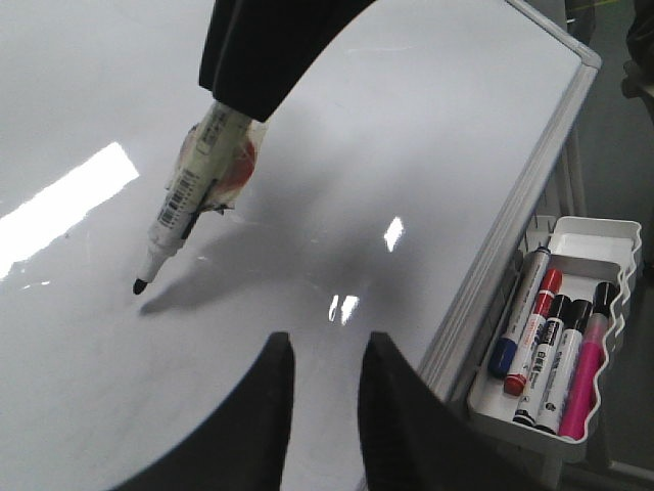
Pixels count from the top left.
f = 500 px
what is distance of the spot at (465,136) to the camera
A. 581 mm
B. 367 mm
B.
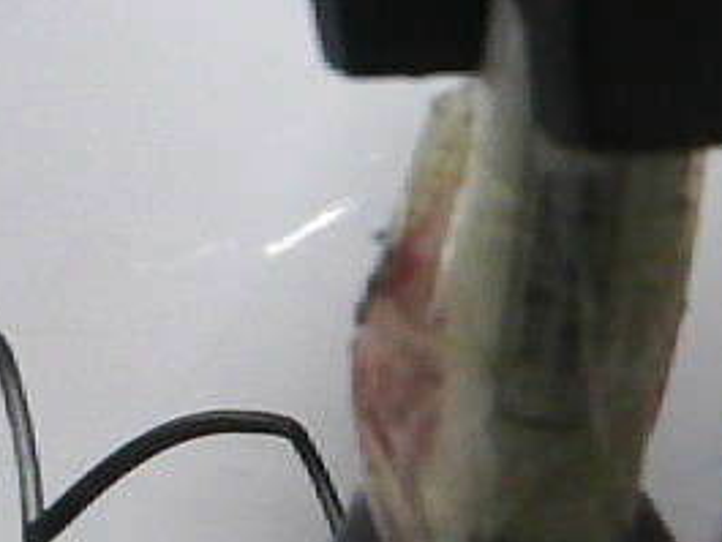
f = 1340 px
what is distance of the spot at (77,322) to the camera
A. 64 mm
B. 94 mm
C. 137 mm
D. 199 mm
D.
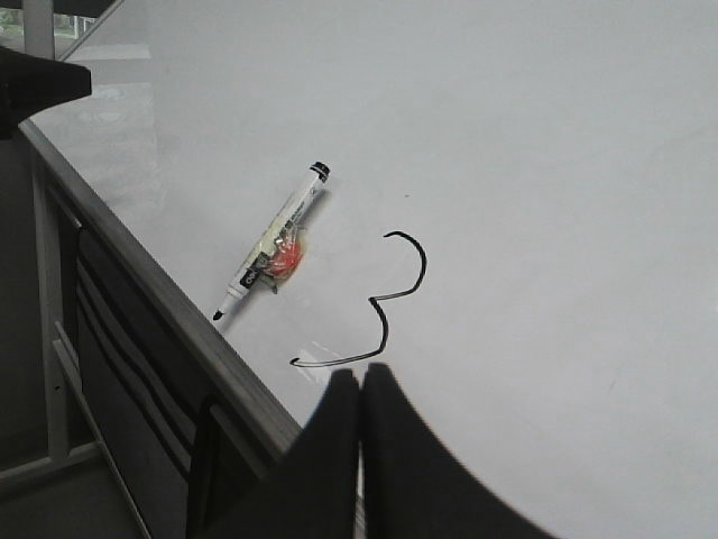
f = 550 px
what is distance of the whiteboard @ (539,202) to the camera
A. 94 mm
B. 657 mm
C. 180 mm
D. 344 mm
D.
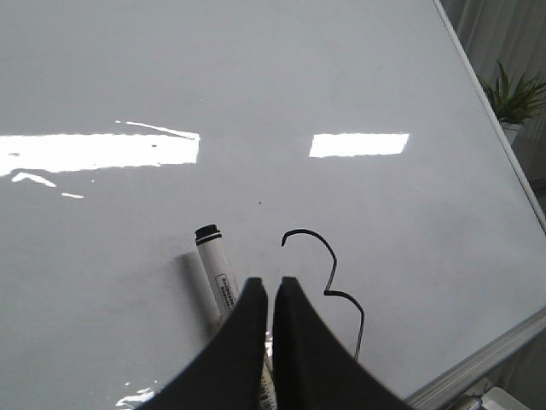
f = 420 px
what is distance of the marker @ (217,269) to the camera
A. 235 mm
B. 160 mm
A.
